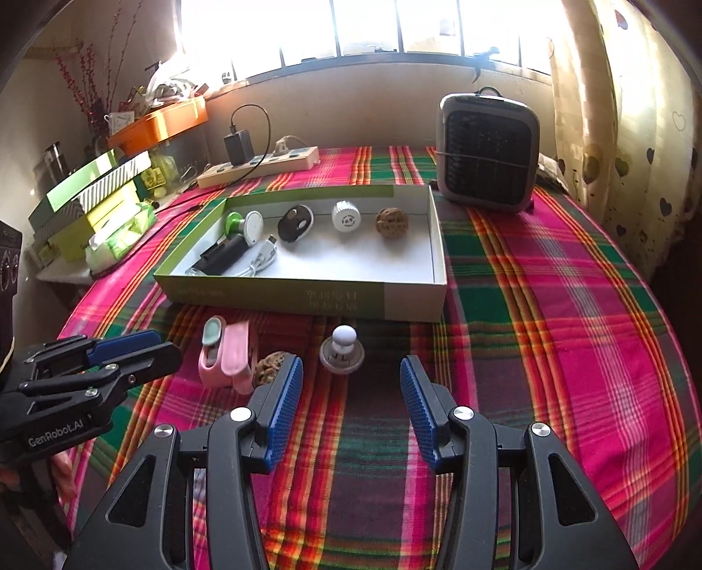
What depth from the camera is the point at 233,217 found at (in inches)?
10.24

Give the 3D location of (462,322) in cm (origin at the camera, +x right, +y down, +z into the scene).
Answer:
(7.7, 1.9, 17.2)

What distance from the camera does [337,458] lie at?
120 mm

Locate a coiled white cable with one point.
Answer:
(263, 263)

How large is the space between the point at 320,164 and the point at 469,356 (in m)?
0.429

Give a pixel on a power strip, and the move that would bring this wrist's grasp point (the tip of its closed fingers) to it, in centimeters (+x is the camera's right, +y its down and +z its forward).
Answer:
[262, 170], offset (-16.0, -26.2, 31.0)

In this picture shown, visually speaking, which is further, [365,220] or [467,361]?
[365,220]

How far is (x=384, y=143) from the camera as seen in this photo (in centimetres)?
55.6

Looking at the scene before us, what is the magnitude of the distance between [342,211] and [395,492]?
224 millimetres

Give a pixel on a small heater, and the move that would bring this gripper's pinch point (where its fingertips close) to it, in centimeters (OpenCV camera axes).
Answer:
(487,154), offset (14.3, -18.2, 9.8)

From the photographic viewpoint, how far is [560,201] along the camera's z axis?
0.296 m

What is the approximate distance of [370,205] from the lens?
0.273 meters

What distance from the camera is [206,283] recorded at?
0.186 meters

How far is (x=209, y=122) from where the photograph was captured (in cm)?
54.5

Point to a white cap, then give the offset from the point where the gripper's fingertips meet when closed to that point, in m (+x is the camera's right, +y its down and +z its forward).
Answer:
[345,216], offset (-0.004, -0.109, 0.118)

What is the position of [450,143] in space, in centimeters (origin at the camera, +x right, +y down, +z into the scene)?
(10.8, -16.0, 24.0)

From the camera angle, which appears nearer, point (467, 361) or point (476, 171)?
point (467, 361)

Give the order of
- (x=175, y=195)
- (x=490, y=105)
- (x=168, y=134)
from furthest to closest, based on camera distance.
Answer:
1. (x=175, y=195)
2. (x=168, y=134)
3. (x=490, y=105)

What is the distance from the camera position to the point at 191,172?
55.7cm

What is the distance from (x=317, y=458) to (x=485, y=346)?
121 mm

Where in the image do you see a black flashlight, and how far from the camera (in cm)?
(222,259), 23.0 cm

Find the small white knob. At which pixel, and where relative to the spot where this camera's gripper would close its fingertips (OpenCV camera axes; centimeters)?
(342, 349), offset (-0.5, -0.6, 1.6)

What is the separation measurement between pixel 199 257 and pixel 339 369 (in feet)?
0.679
